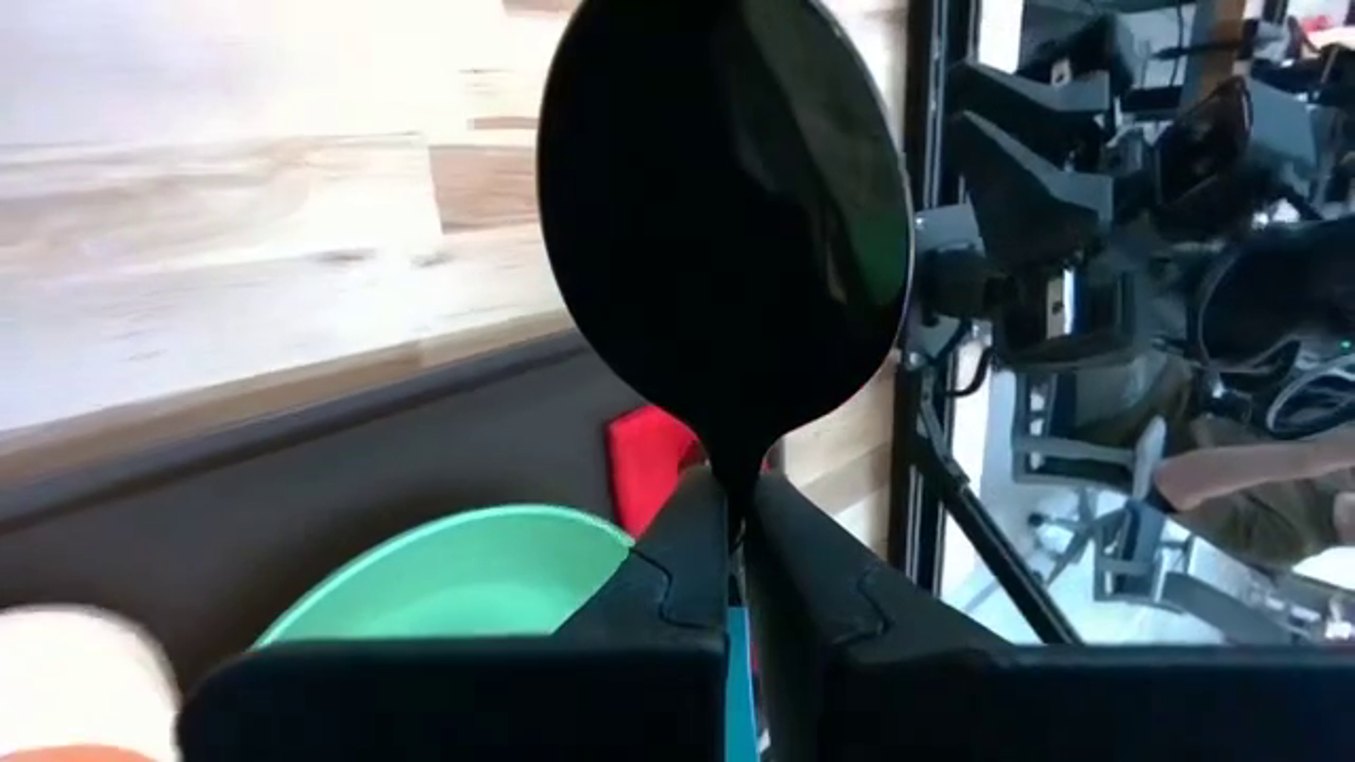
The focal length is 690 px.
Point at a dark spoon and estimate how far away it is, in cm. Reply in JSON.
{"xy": [727, 210], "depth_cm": 8.9}
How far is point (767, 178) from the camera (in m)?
0.088
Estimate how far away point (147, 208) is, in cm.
23.5
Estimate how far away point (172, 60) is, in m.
0.232
